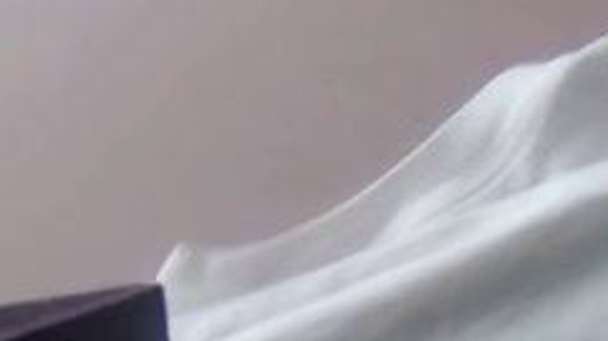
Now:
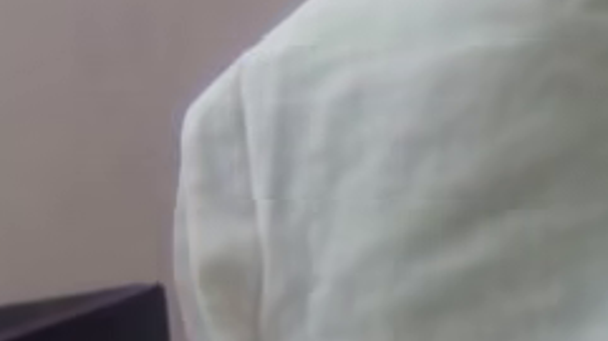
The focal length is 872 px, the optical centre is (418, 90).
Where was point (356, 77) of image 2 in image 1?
out of view
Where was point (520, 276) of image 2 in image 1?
out of view
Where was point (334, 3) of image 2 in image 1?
out of view
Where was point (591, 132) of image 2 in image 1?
out of view
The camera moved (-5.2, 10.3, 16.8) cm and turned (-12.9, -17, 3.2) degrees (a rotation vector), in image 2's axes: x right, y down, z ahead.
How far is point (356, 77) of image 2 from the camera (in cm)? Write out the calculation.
In image 1: out of view, so can't triangulate
Depth ≈ 20.4 cm
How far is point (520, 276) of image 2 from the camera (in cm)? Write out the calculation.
In image 1: out of view, so can't triangulate
Depth ≈ 19.4 cm
